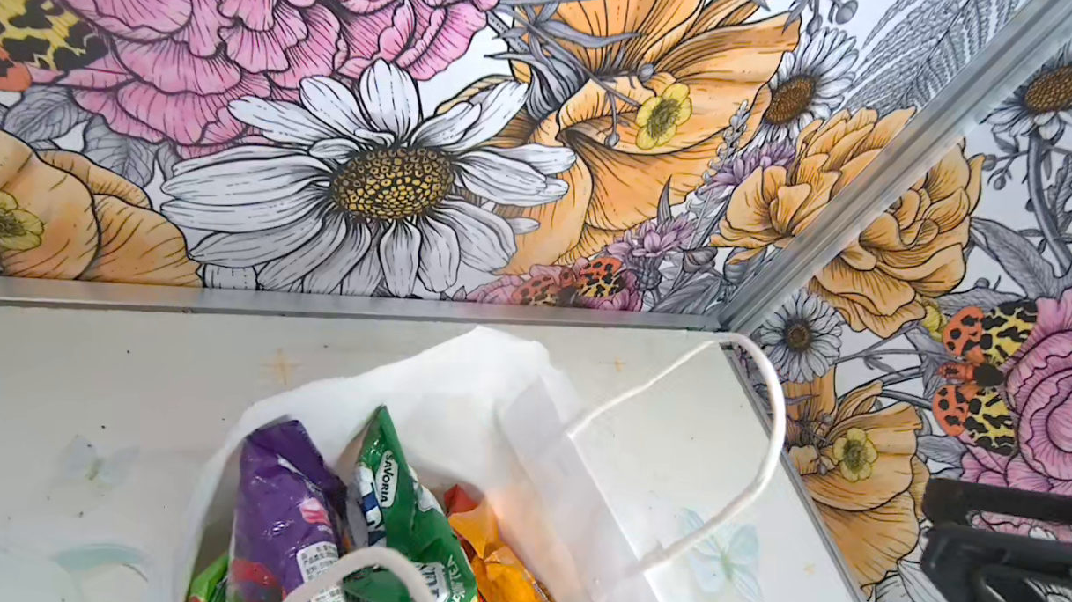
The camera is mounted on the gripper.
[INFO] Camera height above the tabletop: 455 mm
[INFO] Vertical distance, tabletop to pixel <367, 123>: 178 mm
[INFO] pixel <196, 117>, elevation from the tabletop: 154 mm
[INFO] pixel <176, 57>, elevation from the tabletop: 194 mm
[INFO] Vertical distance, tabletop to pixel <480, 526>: 201 mm
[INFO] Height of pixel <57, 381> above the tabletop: 0 mm
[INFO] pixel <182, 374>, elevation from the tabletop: 0 mm
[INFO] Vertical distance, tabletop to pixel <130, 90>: 165 mm
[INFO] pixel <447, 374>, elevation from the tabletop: 237 mm
